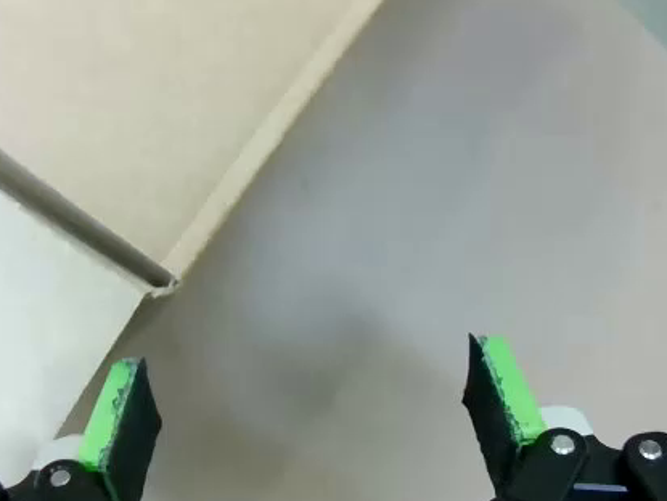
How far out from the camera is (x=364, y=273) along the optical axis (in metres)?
0.252

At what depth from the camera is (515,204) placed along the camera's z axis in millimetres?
269

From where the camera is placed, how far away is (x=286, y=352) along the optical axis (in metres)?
0.244

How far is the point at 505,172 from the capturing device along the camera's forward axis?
0.269m

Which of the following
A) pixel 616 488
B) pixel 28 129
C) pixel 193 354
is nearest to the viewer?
pixel 616 488

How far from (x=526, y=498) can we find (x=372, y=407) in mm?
162

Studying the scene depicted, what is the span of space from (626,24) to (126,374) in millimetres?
316

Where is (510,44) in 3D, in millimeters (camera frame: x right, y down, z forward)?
(91, -103, 275)

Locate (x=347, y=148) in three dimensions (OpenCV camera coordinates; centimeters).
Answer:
(0.7, -4.5, 25.4)

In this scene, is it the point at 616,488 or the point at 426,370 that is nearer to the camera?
the point at 616,488

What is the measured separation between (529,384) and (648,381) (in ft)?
0.267

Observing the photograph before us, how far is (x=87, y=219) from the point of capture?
13.6 centimetres

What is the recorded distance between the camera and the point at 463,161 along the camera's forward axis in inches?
10.42

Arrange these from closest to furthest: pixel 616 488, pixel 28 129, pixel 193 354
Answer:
pixel 616 488, pixel 28 129, pixel 193 354

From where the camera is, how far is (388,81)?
260 millimetres

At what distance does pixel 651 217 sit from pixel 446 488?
17.8 centimetres

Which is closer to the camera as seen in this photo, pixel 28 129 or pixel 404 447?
pixel 28 129

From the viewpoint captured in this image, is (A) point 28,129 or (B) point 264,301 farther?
(B) point 264,301

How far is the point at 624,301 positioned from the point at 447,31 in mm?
164

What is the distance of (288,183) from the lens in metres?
0.248

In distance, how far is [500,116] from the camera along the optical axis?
0.270 m

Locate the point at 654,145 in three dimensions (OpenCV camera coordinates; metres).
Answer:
(0.181, -0.057, 0.290)

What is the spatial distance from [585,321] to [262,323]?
159 millimetres
